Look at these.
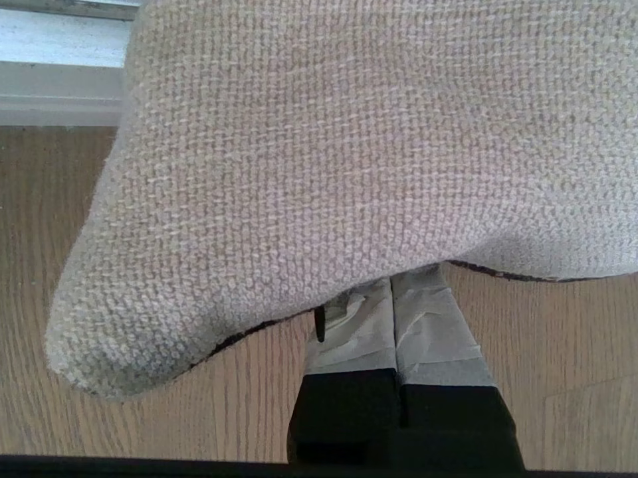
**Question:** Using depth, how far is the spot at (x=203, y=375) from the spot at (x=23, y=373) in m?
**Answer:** 0.100

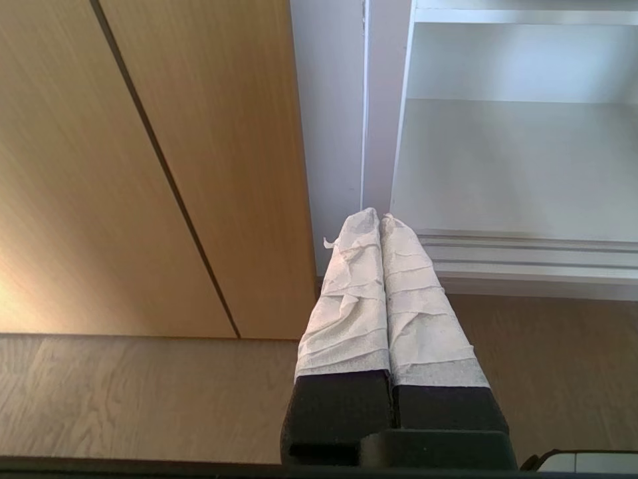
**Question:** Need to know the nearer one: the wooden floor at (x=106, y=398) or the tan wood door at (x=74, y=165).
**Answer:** tan wood door

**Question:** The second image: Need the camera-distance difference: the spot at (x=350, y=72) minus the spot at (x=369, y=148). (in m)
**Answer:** -0.099

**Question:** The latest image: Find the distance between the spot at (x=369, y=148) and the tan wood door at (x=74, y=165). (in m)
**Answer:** 0.380

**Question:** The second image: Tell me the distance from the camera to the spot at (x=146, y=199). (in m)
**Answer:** 0.551

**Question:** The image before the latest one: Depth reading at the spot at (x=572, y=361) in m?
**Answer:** 0.389

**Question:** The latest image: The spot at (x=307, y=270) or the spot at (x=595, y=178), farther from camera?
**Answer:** spot at (x=595, y=178)

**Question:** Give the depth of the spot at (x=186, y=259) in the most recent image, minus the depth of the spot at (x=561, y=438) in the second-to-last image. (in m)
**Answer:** 0.258

